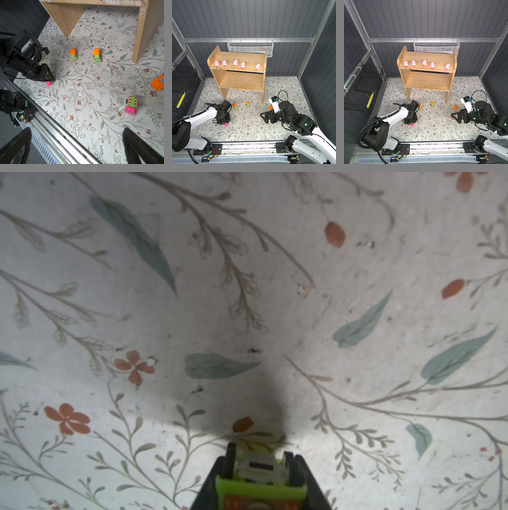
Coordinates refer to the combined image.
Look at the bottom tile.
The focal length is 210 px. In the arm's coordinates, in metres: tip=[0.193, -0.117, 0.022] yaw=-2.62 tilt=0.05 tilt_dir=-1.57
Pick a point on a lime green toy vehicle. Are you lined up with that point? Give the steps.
Lime green toy vehicle: pixel (260, 484)
Spot straight below the gripper: (256, 469)
Error right in the image ≈ 0.001 m
Error up in the image ≈ 0.013 m (as if seen from straight overhead; perspective puts the point's pixel below the landing spot)
Image right, in the arm's axes = (cos(yaw), sin(yaw)) = (cos(-2.62), sin(-2.62)) = (-0.867, -0.498)
Image up, in the arm's axes = (-sin(yaw), cos(yaw)) = (0.498, -0.867)
Move = error right * image right + error up * image up = 0.001 * (-0.867, -0.498) + 0.013 * (0.498, -0.867) = (0.006, -0.012) m
New position = tip + move = (0.193, -0.117) + (0.006, -0.012) = (0.199, -0.129) m
Length of the move = sqrt(0.006^2 + (-0.012)^2) = 0.013 m
Lined up (within 0.02 m)? 0.013 < 0.02, so yes
